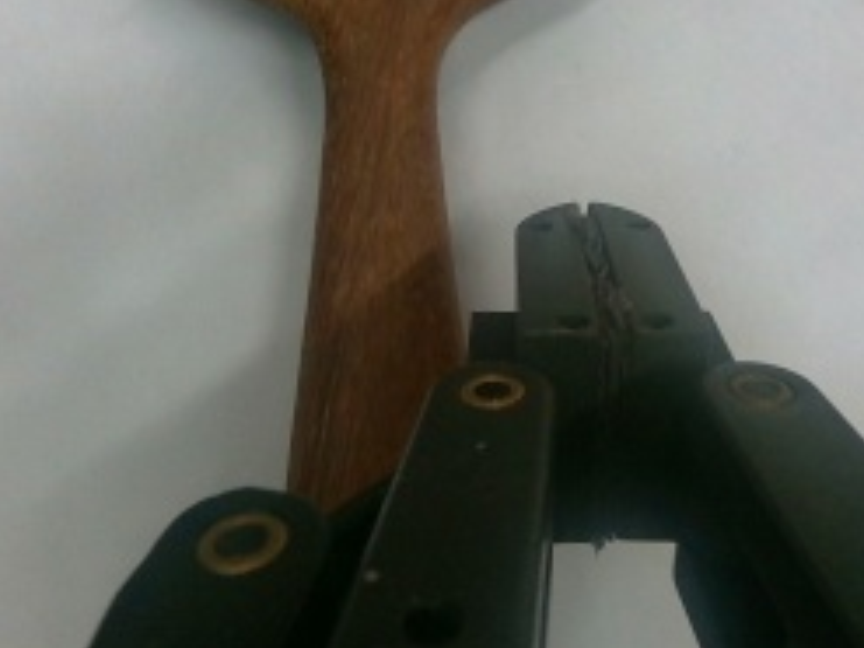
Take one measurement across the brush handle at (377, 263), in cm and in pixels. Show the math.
Real span ≈ 2.0 cm
Endpoints: (315, 259), (451, 268)
Apparent span = sqrt((451 - 315)^2 + (268 - 259)^2) = 136 px
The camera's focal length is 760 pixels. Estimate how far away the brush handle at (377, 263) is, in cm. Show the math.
Distance = focal length * real span / apparent span = 760 * 2.0 / 136 = 11.2 cm
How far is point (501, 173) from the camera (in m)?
0.128
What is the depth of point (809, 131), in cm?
13.2
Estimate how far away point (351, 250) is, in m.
0.109
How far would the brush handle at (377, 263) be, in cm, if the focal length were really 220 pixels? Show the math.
Distance = focal length * real span / apparent span = 220 * 2.0 / 136 = 3.2 cm
